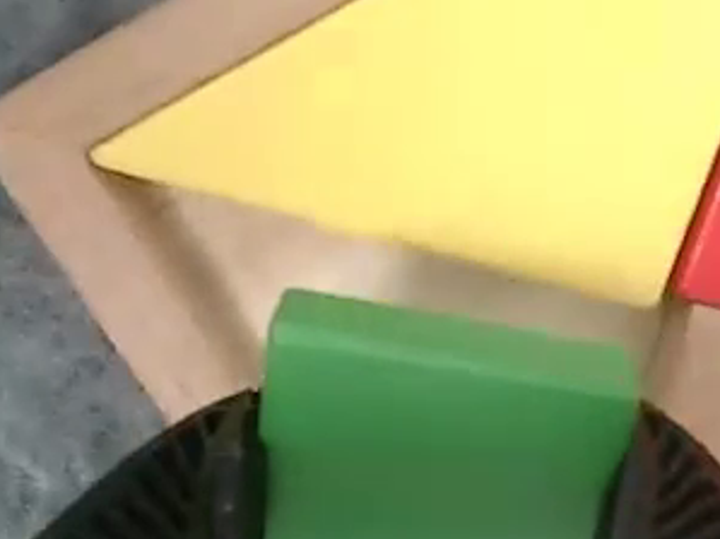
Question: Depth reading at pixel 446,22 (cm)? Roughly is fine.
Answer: approx. 12 cm

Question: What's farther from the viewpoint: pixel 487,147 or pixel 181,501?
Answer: pixel 487,147

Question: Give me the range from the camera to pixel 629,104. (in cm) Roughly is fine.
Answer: approx. 13 cm

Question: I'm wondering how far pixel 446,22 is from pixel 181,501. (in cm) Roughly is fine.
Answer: approx. 6 cm

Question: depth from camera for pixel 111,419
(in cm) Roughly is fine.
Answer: approx. 15 cm

